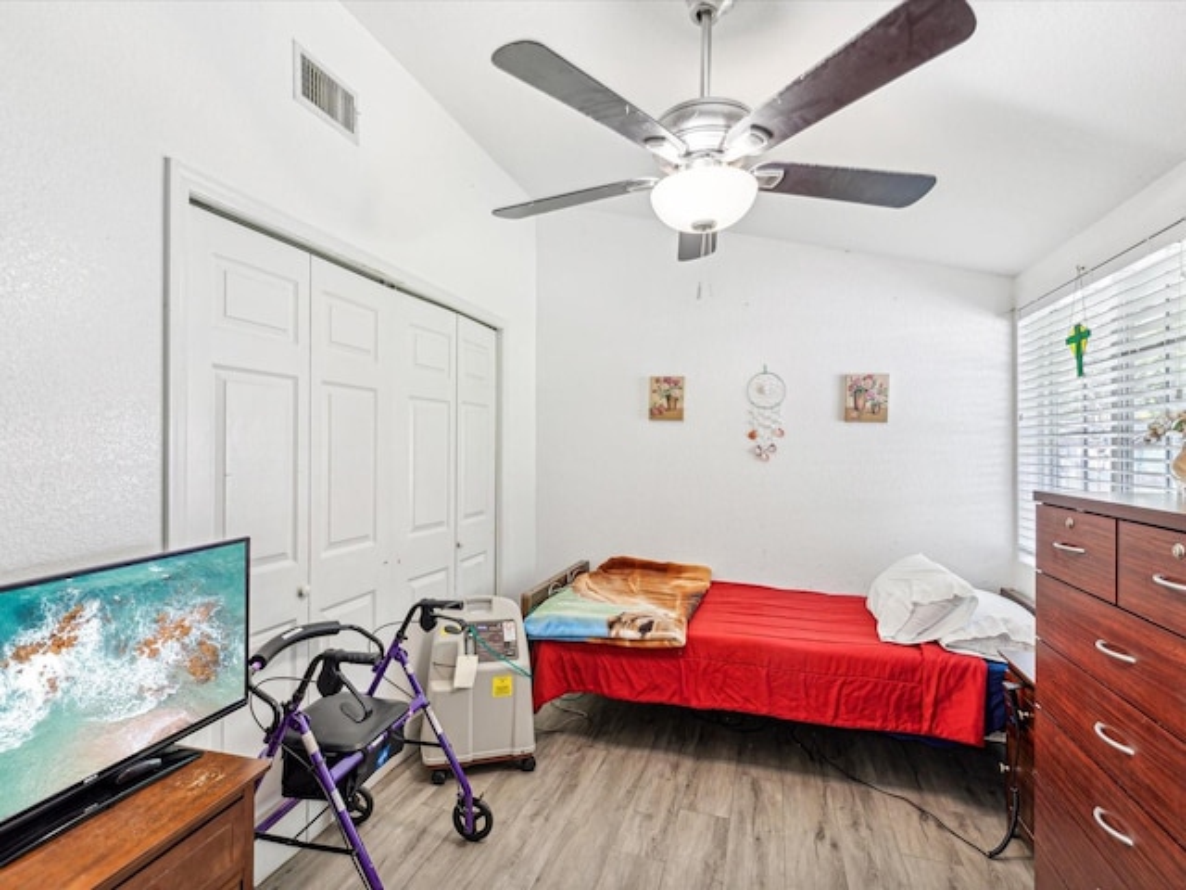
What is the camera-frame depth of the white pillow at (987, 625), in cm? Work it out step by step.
Opposite edges: (950, 633), (1030, 651)
True size parallel to the image plane ~ 33.9 cm
Size in pixels = sqrt((1030 - 950)**2 + (651 - 633)**2) = 82 px
Focal length ~ 580 px
Distance from the camera = focal length * true size / size in pixels = 580 * 33.9 / 82 = 239.8 cm
